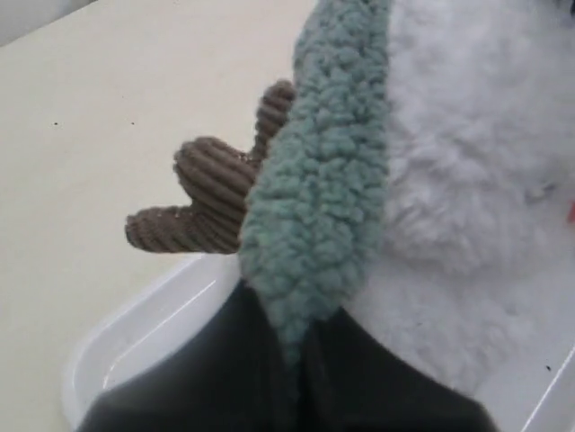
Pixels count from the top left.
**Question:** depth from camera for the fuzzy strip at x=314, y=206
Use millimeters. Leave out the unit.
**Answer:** 90

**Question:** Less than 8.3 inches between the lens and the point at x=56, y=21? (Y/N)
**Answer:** N

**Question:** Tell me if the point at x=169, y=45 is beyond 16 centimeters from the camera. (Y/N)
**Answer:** Y

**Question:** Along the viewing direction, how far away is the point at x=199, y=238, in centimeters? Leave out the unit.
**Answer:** 13.2

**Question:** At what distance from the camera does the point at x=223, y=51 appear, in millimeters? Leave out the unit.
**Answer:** 379

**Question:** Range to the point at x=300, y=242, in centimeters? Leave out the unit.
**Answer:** 8.7

